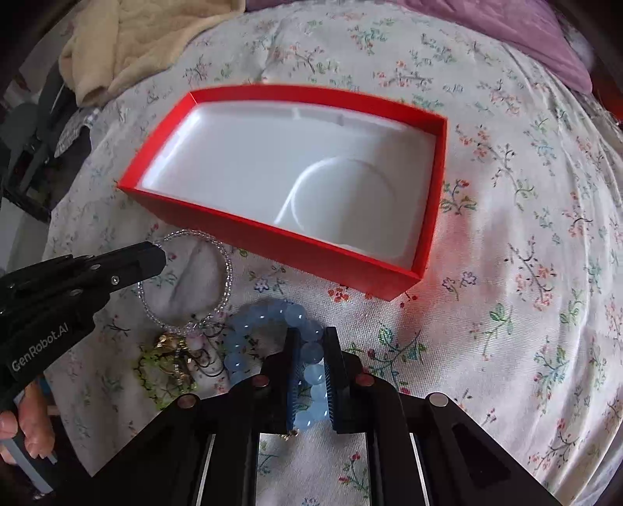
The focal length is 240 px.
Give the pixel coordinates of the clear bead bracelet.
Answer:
(224, 272)

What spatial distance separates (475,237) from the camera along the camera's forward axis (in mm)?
126

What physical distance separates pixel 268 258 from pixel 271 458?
0.123 meters

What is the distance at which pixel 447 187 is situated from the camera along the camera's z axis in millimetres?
139

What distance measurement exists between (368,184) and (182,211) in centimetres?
9.6

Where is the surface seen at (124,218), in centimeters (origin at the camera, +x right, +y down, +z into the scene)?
(-17.2, -5.0, 16.6)

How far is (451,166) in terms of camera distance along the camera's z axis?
14.0cm

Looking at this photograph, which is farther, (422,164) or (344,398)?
(422,164)

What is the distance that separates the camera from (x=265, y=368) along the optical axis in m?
0.089

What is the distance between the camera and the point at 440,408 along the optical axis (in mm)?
61

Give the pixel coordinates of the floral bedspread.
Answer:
(525, 241)

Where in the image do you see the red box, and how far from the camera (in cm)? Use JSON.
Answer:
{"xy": [389, 280], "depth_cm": 9.0}

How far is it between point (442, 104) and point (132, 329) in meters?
0.318

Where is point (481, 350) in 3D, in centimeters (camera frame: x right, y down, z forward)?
(9.6, 4.3, 10.7)

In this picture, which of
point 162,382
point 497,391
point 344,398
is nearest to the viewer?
point 344,398

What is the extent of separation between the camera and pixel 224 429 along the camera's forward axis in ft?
0.179

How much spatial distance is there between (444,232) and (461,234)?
0.012 metres

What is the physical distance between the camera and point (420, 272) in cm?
7.7

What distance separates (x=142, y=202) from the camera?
0.123 meters

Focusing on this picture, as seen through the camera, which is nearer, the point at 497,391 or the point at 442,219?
the point at 497,391
